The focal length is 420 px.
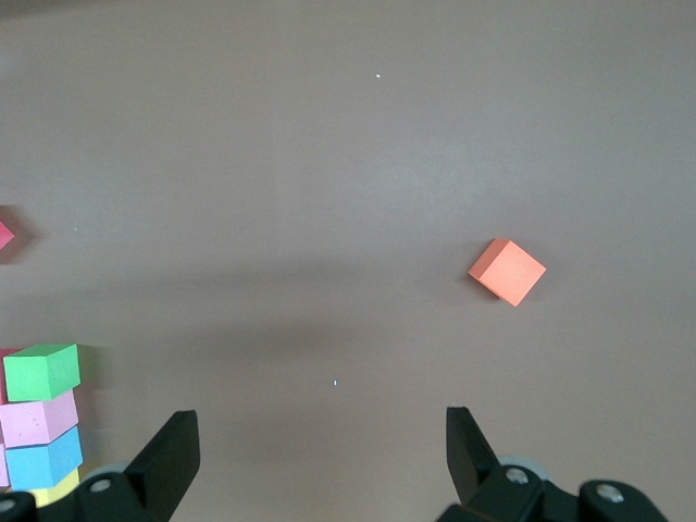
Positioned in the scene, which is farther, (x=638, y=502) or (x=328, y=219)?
(x=328, y=219)

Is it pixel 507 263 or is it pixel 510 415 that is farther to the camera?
pixel 510 415

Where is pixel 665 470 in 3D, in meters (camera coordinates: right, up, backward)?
(0.454, -0.300, -0.604)

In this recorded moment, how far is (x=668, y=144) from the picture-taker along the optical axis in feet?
1.830

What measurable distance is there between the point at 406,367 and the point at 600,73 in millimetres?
476

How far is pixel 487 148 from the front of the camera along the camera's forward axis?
568 mm

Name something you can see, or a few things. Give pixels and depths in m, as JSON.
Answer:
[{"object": "green cube", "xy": [41, 371], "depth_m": 0.559}]

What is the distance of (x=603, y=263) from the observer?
22.73 inches

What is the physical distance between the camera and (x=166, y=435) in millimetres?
129

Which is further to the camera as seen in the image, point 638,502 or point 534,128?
point 534,128

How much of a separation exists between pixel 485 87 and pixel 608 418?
1.632 feet

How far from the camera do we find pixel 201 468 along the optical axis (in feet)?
2.056

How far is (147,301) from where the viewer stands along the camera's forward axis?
23.80 inches

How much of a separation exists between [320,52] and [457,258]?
1.098ft

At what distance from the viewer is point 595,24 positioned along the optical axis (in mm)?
546

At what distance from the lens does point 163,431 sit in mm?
131

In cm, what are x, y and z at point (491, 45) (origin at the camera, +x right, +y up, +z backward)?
(18.6, 28.9, -55.4)

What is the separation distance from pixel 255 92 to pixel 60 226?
0.339m
